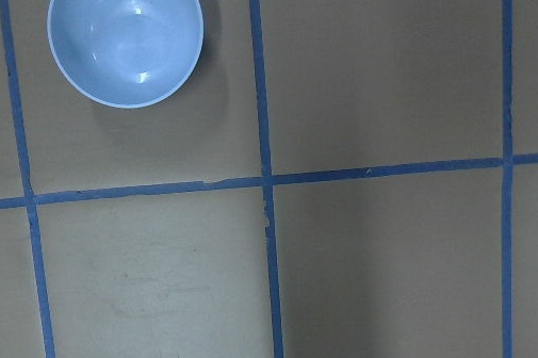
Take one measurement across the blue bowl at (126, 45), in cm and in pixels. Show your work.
Real size ≈ 13.0 cm
Edges: (51, 49), (200, 49)
Size in the image = 200 - 51 = 149 px
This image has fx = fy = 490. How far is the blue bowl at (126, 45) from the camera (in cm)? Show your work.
Distance = focal length × real size / size in the image = 490 × 13.0 / 149 = 42.8 cm
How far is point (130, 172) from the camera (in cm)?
49.9
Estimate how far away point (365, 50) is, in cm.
48.2
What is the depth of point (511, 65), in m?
0.483
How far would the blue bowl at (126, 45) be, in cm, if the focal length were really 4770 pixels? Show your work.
Distance = focal length × real size / size in the image = 4770 × 13.0 / 149 = 416.2 cm
